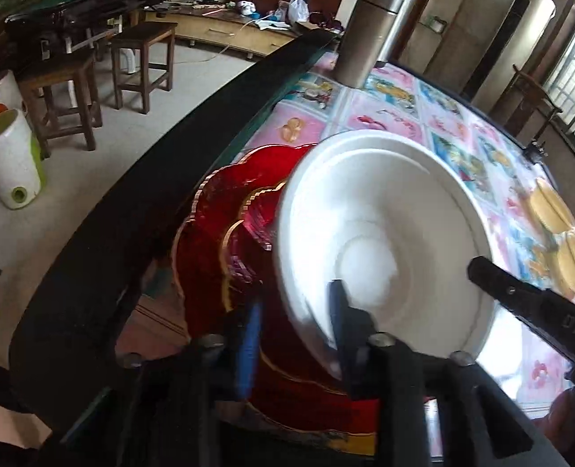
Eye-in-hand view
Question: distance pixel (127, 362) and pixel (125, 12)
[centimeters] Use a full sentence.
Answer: Measured point to point, pixel (127, 362) and pixel (125, 12) are 182.5 centimeters apart.

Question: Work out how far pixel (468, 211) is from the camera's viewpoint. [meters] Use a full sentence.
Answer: From the viewpoint of this photo, pixel (468, 211) is 0.155 meters away.

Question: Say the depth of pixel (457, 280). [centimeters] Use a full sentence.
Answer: From the viewpoint of this photo, pixel (457, 280) is 15.7 centimeters away.

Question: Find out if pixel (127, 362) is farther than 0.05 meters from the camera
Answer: yes

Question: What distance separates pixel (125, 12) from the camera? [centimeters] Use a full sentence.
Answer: Along the camera's viewing axis, pixel (125, 12) is 97.9 centimeters out.

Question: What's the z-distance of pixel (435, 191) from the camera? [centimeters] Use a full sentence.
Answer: Seen from the camera, pixel (435, 191) lies at a depth of 16.3 centimeters.

